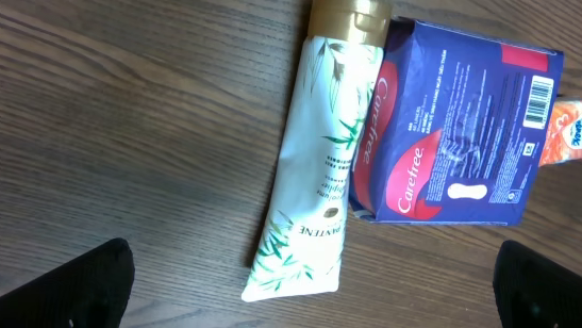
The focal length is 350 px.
One person says the tube is left of the packet at [446, 166] in the camera view; another says right. Which word did the correct person use: left or right?
Left.
Suppose you tipped the photo onto its side so its top edge faced right. Which of the tube or the packet at [446, 166] would sit nearer the left edge?
The tube.
Which way does the packet at [446, 166] travel if it's shoved inward, toward the photo's middle, right or left?
Left.
If you rotated this photo by 180 degrees, would the tube be the lower of the two, compared with the packet at [446, 166]?
No.
